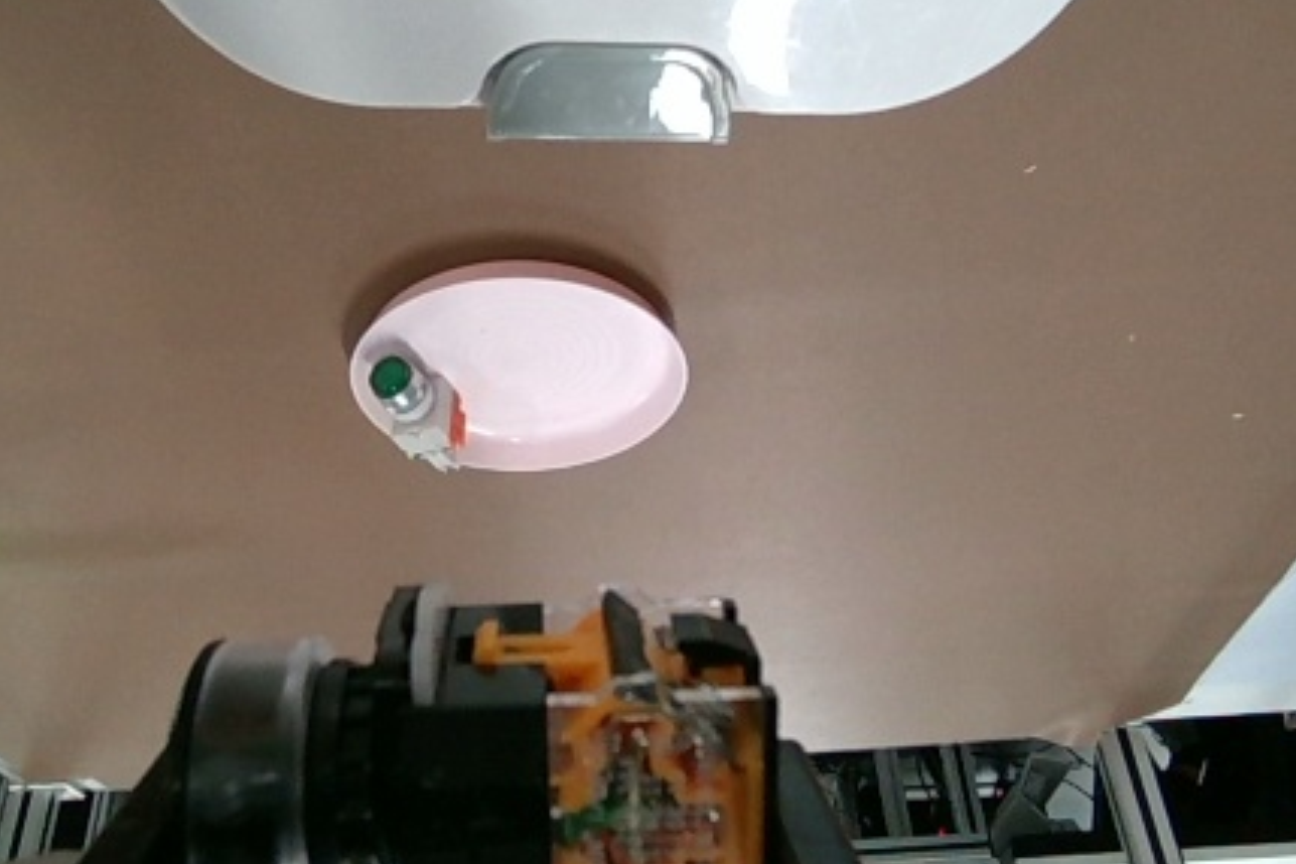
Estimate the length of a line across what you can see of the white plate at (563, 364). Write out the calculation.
Actual size ≈ 18.1 cm
Edge pixels: (351, 367), (687, 367)
Size in the image = 687 - 351 = 336 px
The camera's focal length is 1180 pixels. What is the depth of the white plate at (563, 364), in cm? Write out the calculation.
Depth = focal length × actual size / size in the image = 1180 × 18.1 / 336 = 63.6 cm
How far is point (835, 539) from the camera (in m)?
0.839
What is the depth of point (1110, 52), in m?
0.491
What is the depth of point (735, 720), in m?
0.127
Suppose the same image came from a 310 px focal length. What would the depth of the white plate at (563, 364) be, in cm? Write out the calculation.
Depth = focal length × actual size / size in the image = 310 × 18.1 / 336 = 16.7 cm
